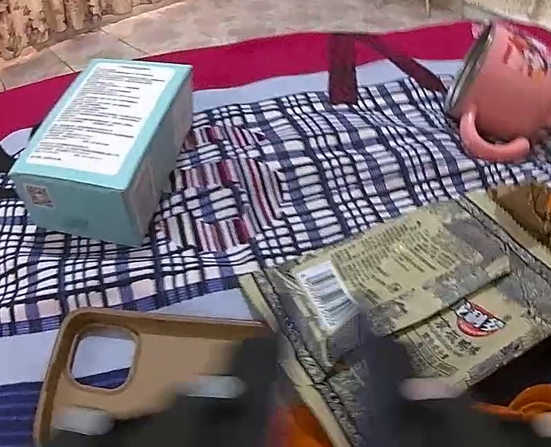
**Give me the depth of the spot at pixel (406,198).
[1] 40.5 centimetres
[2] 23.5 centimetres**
[2] 23.5 centimetres

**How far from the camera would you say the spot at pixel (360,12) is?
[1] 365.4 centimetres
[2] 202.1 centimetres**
[2] 202.1 centimetres

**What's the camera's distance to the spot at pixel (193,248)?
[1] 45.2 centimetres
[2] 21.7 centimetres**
[2] 21.7 centimetres

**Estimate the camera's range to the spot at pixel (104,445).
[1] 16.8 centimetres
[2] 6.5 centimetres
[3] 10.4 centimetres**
[2] 6.5 centimetres

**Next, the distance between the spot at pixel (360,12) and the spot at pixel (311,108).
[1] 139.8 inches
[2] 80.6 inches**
[2] 80.6 inches

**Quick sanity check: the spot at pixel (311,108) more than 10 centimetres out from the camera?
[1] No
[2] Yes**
[2] Yes

